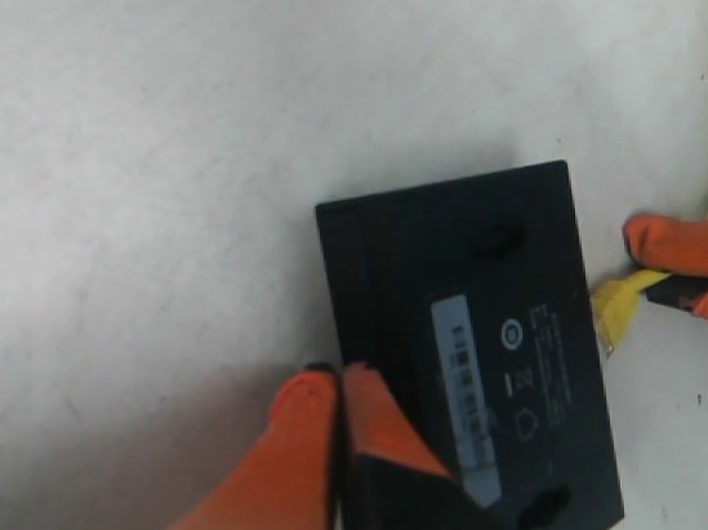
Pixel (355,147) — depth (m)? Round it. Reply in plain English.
In this image, the depth of pixel (355,147) is roughly 0.13 m.

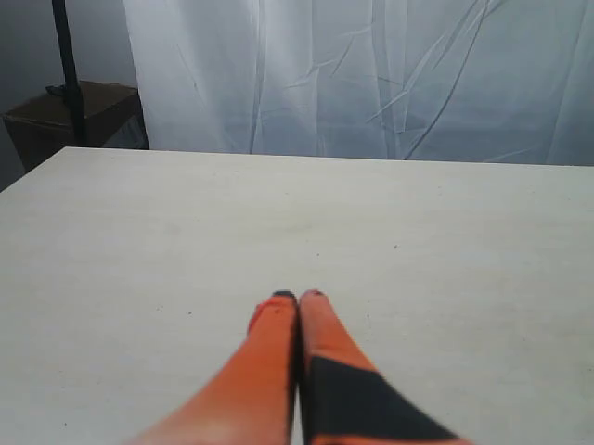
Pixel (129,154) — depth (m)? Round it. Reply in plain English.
In this image, the depth of pixel (129,154) is roughly 0.71 m.

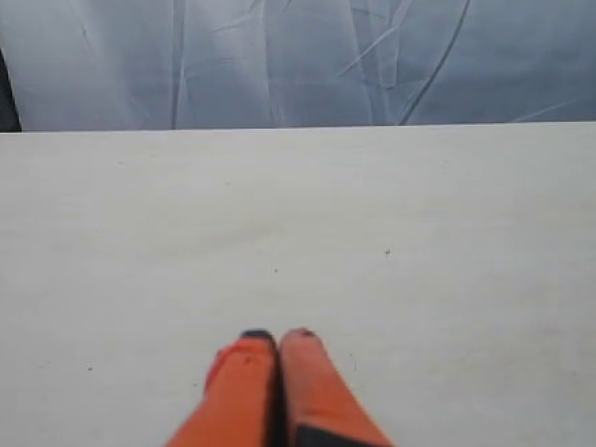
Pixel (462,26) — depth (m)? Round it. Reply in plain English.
In this image, the depth of pixel (462,26) is roughly 0.78 m.

